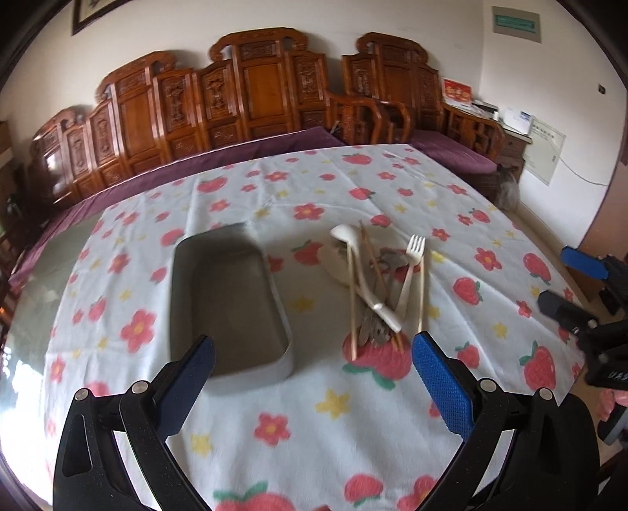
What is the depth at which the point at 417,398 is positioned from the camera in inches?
8.21

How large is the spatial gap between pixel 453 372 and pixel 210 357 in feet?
0.353

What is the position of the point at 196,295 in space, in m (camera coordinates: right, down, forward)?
(-0.163, 0.038, 0.305)

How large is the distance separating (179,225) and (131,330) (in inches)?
9.30

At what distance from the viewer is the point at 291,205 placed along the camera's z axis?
0.447m

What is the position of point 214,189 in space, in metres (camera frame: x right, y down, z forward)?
(-0.233, -0.182, 0.513)

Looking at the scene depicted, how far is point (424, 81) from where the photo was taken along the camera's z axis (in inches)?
43.22

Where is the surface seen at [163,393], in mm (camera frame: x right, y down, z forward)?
(-52, 43, 63)

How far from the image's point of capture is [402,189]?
0.488 metres

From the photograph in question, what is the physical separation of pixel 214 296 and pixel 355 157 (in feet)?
1.722

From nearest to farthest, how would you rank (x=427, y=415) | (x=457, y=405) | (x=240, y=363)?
1. (x=457, y=405)
2. (x=427, y=415)
3. (x=240, y=363)

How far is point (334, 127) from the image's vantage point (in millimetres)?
1069

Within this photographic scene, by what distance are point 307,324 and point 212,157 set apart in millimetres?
1012

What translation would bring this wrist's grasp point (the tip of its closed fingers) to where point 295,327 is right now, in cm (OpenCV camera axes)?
(-2.1, 3.5, 14.4)

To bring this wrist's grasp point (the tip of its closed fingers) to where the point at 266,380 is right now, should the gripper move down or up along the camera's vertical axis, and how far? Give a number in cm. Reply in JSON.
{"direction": "down", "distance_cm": 7.4}

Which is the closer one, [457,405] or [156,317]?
[457,405]

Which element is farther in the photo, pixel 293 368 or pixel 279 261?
pixel 279 261

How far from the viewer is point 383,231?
0.387 meters

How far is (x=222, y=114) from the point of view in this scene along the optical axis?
99.9 cm

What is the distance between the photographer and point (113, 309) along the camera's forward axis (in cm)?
28.7

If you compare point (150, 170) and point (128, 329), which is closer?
point (128, 329)

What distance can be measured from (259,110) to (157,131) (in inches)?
22.13

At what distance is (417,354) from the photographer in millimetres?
105

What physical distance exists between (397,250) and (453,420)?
0.313 metres

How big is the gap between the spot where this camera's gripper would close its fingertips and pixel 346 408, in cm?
13.4

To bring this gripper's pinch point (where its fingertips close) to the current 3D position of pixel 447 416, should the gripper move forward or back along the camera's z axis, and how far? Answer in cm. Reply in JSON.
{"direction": "back", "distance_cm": 6.3}

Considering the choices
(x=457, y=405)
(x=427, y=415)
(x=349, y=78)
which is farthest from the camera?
(x=349, y=78)
